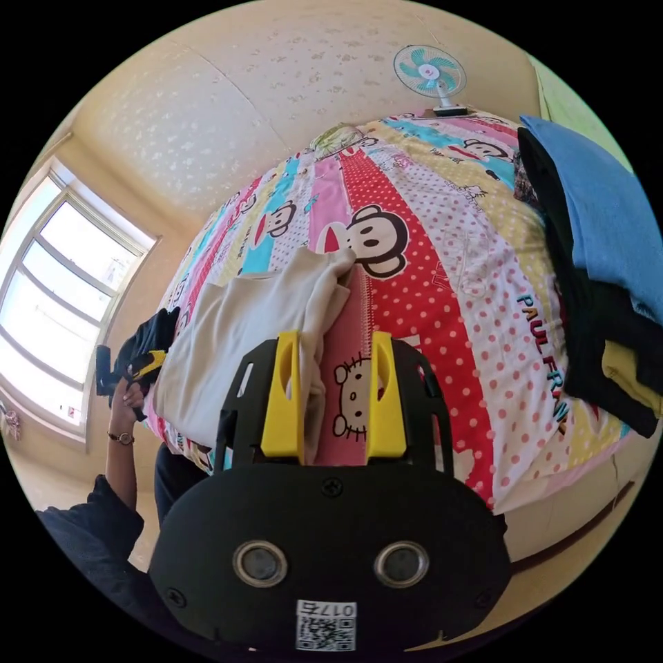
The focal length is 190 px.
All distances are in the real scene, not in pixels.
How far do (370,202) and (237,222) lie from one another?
2.070 feet

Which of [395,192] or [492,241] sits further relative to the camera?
[395,192]

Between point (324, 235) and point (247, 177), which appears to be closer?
point (324, 235)

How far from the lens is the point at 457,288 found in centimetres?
18.4

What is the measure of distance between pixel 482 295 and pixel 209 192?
5.751ft

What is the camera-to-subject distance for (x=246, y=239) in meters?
0.52

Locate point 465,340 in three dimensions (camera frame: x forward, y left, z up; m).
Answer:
(0.159, -0.128, -0.002)

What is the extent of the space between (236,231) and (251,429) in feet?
2.56

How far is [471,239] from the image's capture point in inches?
7.74

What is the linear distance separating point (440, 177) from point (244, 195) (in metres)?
1.13

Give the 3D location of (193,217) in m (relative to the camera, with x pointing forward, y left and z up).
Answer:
(1.203, 1.175, 1.023)

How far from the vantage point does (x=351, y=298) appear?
0.24m

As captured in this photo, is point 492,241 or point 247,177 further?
point 247,177

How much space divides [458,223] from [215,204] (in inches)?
66.77

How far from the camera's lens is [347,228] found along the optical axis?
1.033ft

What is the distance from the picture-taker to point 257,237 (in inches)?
19.35

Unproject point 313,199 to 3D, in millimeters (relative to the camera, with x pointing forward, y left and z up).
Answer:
(439, 47, 369)

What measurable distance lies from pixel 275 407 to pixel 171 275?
1.74 m

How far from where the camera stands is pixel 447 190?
24.3cm

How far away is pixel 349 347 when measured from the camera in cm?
21.0

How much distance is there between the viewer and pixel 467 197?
21.8 centimetres

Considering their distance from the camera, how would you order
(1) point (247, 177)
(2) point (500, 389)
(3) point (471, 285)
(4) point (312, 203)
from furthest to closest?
(1) point (247, 177) > (4) point (312, 203) > (3) point (471, 285) > (2) point (500, 389)

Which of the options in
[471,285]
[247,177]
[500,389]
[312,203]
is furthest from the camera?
[247,177]
